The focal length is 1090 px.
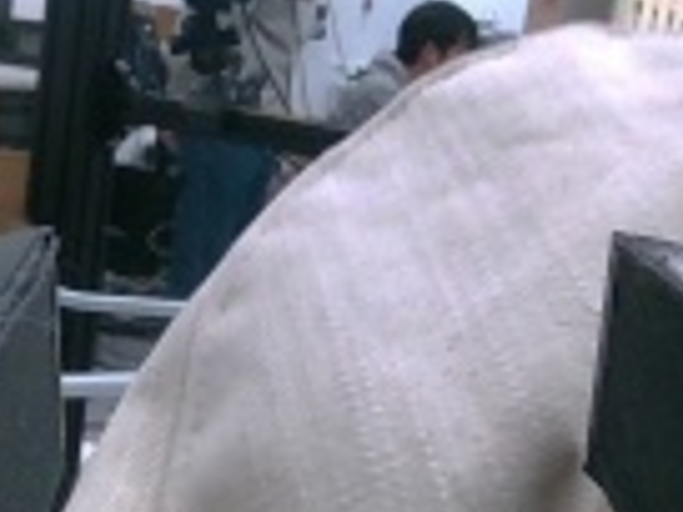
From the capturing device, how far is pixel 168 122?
1.30 meters

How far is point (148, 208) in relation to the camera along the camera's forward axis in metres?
4.15

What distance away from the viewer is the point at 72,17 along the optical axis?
4.332 ft

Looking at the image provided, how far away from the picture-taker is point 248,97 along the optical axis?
4.337ft
